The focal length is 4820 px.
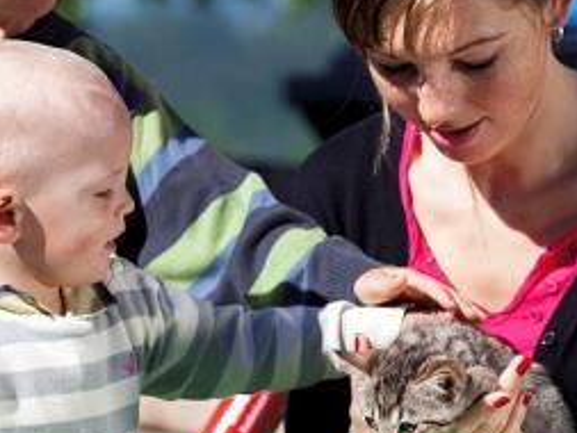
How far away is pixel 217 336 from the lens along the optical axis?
4.57 m

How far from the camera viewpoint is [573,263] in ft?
15.0

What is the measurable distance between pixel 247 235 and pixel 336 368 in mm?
235

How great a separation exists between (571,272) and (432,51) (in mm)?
339

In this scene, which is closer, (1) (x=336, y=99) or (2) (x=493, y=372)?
(2) (x=493, y=372)

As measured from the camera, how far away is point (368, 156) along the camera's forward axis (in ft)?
16.1

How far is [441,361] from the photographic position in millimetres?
4104

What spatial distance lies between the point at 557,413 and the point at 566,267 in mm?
160

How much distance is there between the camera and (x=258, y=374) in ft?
15.1

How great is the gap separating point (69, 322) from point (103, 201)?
0.12 metres

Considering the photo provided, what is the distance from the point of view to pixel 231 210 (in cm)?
484

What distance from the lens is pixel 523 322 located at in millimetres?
4554

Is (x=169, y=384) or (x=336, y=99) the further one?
(x=336, y=99)

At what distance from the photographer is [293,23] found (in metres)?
16.9

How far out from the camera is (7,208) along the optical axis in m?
4.18

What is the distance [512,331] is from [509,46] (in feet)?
1.08

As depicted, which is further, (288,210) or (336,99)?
(336,99)

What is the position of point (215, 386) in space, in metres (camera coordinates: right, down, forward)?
(-0.07, 0.16, 4.61)

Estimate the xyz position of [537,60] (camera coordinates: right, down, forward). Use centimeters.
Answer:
(23, -14, 442)

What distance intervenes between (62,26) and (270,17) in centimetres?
1250

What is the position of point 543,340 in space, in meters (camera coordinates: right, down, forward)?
(0.24, 0.12, 4.50)
